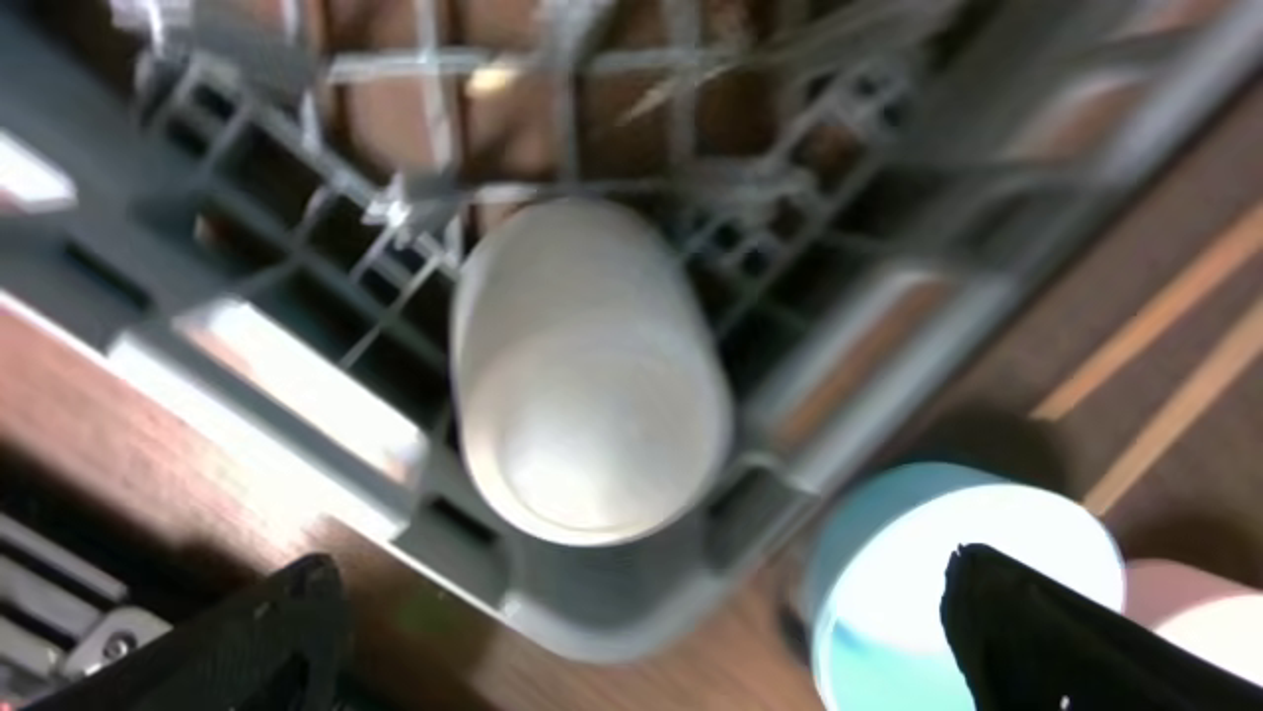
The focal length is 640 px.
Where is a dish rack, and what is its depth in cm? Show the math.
Location: (861, 269)
Opposite edges: (630, 52), (634, 656)
Size in the image = √((634 − 630)² + (656 − 52)²) = 604 px
Real size ≈ 17.4 cm
Depth = focal length × real size ÷ size in the image = 640 × 17.4 ÷ 604 = 18.4 cm
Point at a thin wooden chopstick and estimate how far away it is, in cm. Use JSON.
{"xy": [1094, 368], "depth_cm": 26.7}
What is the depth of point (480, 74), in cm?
19.4
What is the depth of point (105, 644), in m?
0.215
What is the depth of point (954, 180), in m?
0.181
